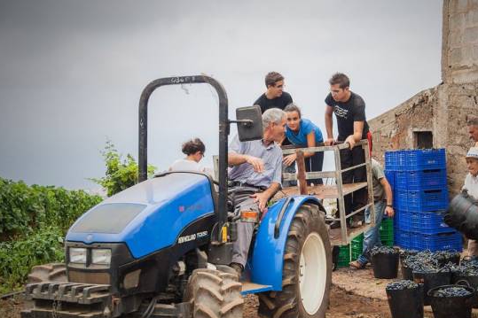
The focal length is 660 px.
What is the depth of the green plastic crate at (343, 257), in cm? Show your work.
Edge pixels: (344, 245), (344, 267)
Actual size: about 32.5 cm
Size in pixels = 267 - 245 = 22 px
Distance from the camera = focal length * actual size / size in pixels = 660 * 32.5 / 22 = 975.0 cm
